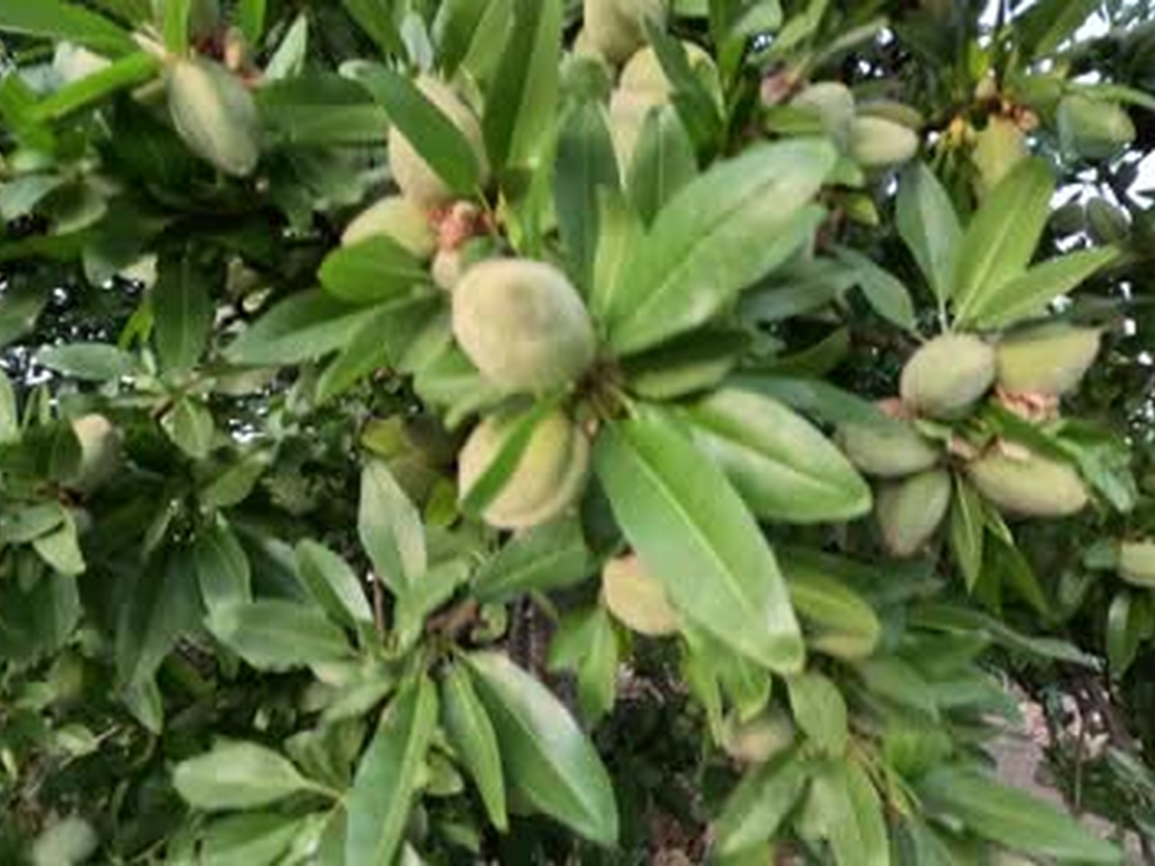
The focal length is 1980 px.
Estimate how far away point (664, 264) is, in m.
0.445
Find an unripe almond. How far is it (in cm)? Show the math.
Pixel: (523, 326)
Edge pixels: (464, 277), (582, 372)
Size in the image = √((582 − 464)² + (372 − 277)²) = 151 px
Actual size ≈ 3.4 cm
Distance from the camera = focal length × actual size ÷ size in the image = 1980 × 3.4 ÷ 151 = 44.6 cm
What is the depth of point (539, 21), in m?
0.500
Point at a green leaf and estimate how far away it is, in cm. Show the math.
Pixel: (697, 539)
Edge pixels: (615, 424), (792, 670)
Size in the image = √((792 − 615)² + (670 − 424)²) = 303 px
Actual size ≈ 6.6 cm
Distance from the camera = focal length × actual size ÷ size in the image = 1980 × 6.6 ÷ 303 = 43.1 cm
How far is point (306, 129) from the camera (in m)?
0.555
